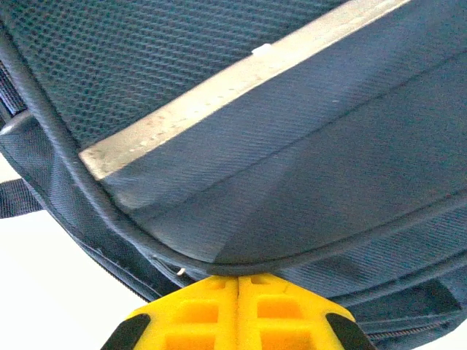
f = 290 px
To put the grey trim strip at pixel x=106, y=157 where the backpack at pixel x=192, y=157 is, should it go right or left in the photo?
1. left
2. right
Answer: 2.
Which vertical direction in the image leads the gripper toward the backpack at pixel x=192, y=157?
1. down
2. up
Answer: 2.
